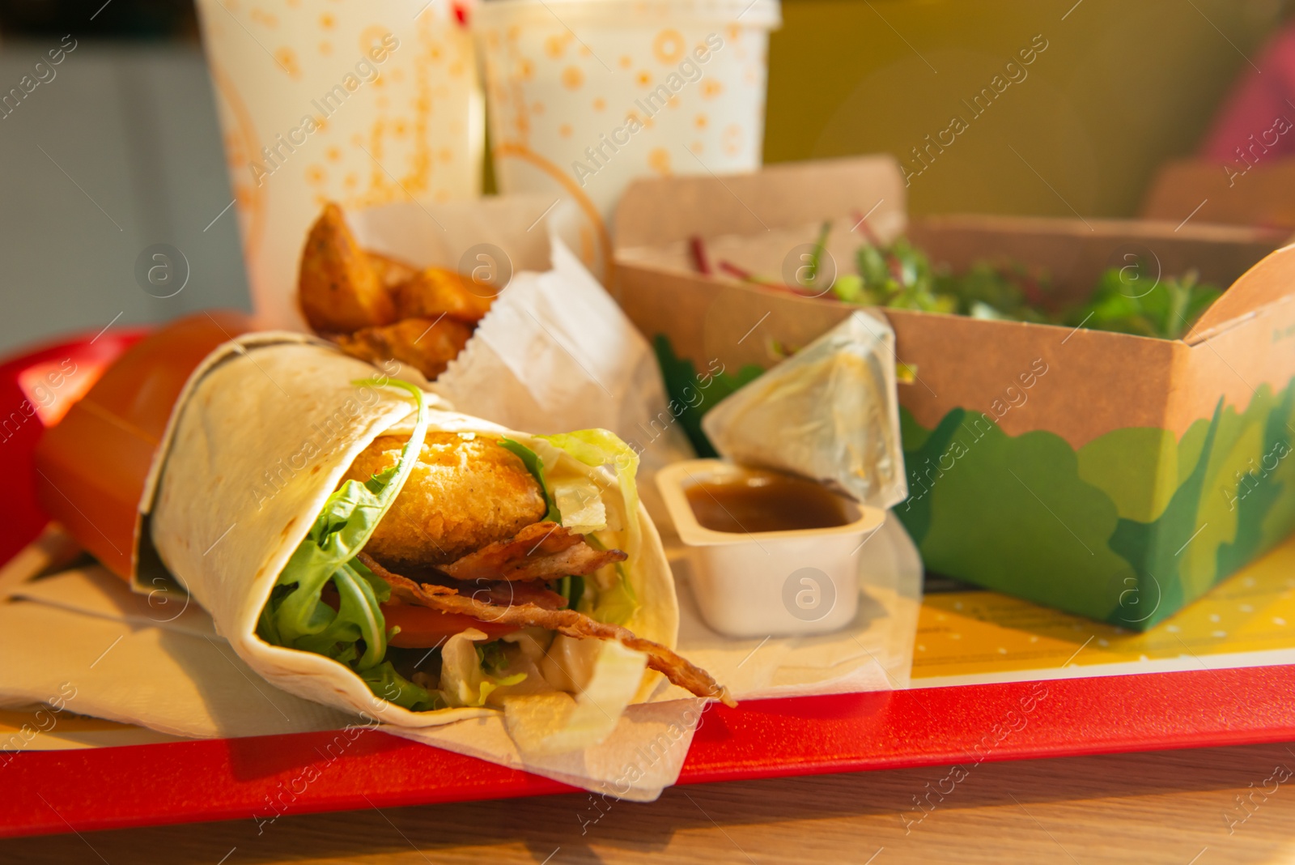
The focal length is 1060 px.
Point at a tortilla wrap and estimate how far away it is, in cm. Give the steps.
Location: (282, 492)
Edge pixels: (161, 445), (673, 636)
Size in pixels = √((673 - 161)² + (636 - 445)²) = 546 px
Real size ≈ 11.0 cm
Distance = focal length · real size / size in pixels = 1060 · 11.0 / 546 = 21.4 cm
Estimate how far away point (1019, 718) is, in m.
0.19
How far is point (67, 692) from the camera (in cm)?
20.6
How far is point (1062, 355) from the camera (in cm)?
22.1
